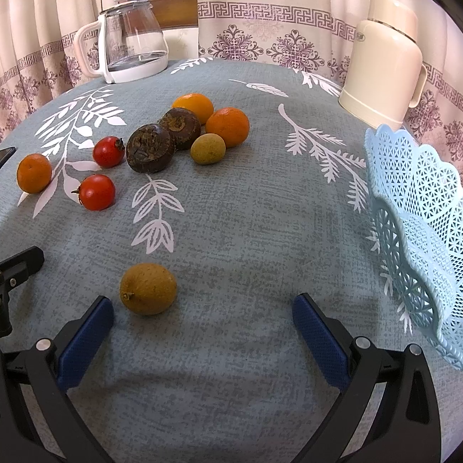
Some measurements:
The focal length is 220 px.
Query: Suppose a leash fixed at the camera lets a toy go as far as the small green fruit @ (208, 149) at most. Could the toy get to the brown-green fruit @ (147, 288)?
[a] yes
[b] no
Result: a
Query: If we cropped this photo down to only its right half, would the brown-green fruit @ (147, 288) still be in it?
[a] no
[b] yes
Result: a
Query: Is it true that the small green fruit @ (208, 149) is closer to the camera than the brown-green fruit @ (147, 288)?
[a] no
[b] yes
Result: a
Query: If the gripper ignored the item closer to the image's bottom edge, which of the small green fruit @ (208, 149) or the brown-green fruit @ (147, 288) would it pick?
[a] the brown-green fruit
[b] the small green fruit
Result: b
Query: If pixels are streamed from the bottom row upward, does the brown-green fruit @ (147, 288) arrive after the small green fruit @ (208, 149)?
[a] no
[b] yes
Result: a
